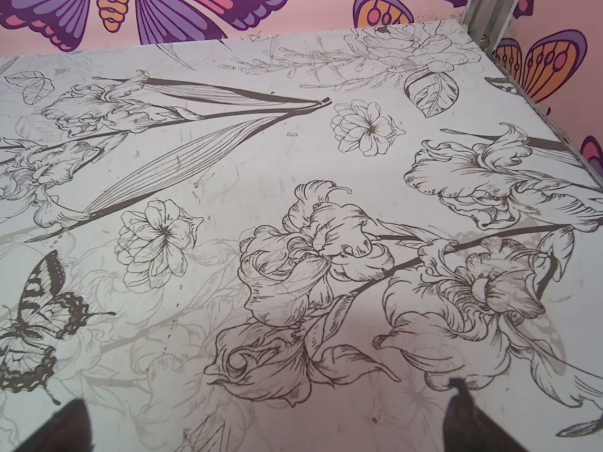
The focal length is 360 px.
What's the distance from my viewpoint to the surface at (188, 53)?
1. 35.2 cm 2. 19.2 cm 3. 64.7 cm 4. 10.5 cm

1

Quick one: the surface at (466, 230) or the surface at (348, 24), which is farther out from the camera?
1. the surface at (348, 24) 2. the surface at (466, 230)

1

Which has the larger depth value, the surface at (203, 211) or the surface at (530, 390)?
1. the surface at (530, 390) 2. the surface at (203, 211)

2

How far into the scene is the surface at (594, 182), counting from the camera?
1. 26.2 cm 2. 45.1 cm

1

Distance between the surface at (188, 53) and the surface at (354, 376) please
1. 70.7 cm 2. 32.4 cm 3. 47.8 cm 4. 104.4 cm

2

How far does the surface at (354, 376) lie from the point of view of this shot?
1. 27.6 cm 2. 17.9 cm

2

